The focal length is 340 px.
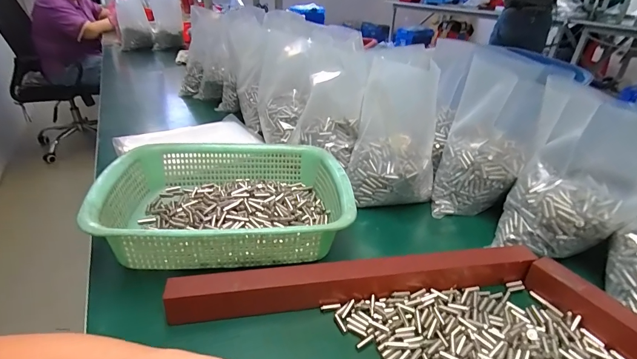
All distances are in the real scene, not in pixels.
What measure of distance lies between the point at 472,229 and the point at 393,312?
23.3 cm

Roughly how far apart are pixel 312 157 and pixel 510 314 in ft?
1.07

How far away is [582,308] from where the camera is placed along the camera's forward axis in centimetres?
35.8

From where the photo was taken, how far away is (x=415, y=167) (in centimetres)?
49.9

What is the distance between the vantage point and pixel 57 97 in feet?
6.41

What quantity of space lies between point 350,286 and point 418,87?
0.962 feet

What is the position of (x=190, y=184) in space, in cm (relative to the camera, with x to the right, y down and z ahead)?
(-19.7, 0.8, 53.0)

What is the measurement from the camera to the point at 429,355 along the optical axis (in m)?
0.31

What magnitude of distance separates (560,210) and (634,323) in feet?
0.42

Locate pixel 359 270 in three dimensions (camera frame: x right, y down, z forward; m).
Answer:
(0.043, 0.094, 0.358)

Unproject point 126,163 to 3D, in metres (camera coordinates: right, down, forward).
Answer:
(-0.252, -0.021, 0.452)

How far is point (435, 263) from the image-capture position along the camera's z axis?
1.237ft

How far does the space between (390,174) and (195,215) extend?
0.27m

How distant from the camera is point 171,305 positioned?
32.3 cm

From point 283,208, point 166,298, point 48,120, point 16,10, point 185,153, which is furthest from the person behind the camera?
point 48,120

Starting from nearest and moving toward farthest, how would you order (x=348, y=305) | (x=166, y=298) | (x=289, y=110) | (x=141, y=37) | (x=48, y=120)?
(x=166, y=298)
(x=348, y=305)
(x=289, y=110)
(x=141, y=37)
(x=48, y=120)

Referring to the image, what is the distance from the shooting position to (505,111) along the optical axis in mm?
503

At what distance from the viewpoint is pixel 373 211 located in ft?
1.73

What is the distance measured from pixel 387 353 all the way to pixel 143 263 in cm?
26.5

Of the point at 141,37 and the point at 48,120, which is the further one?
the point at 48,120

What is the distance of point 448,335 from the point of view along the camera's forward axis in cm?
33.2

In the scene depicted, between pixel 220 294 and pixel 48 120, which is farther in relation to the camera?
pixel 48 120
